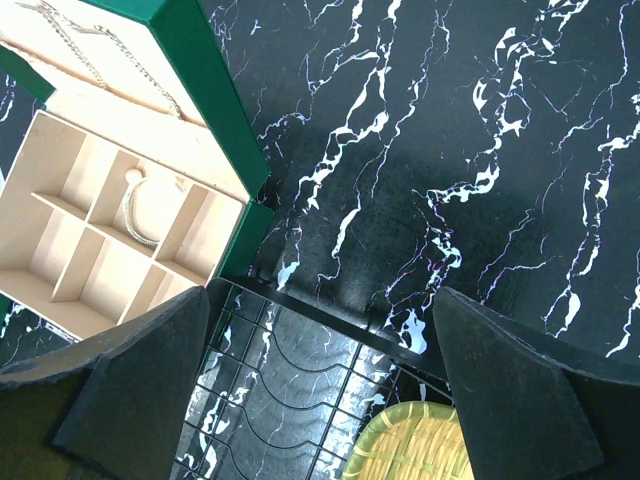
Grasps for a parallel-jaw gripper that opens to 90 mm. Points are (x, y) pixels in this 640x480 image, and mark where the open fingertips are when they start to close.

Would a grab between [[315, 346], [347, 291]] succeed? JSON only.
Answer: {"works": true}

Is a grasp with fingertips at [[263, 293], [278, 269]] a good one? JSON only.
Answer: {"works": false, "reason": "off_balance"}

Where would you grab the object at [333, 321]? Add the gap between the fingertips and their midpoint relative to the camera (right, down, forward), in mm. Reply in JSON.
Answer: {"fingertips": [[329, 336], [342, 307]], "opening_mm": 25, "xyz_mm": [10, 61, 308]}

